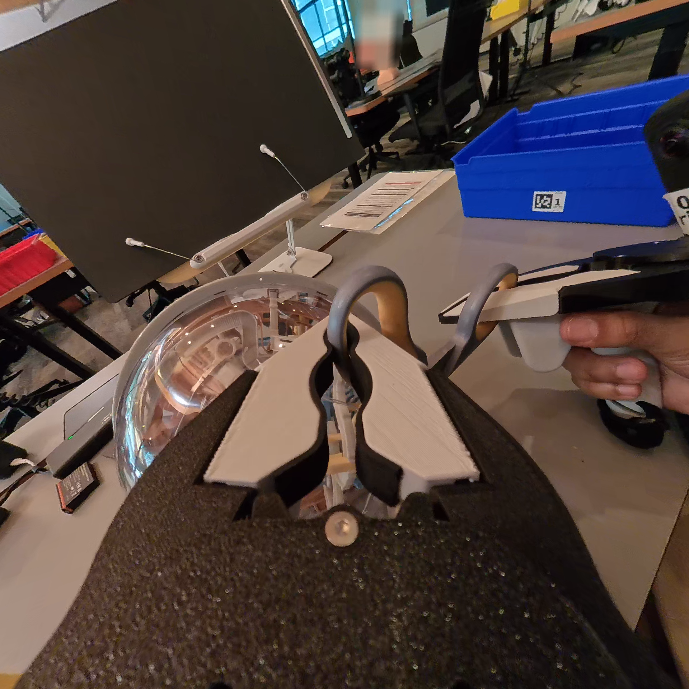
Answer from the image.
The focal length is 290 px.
Distance (the grey box located at (85, 440), the small black pack located at (78, 484)) ... 6.8 centimeters
the black board located at (149, 130) depth estimate ... 39.0 centimeters
farther of pixel (119, 422) and the white stand located at (298, 259) ... the white stand located at (298, 259)
farther from camera (the black roll located at (630, 421) vs the blue bin located at (559, 156)) ... the blue bin
sensor-to-grey box located at (85, 440) distance ... 41.4 centimeters
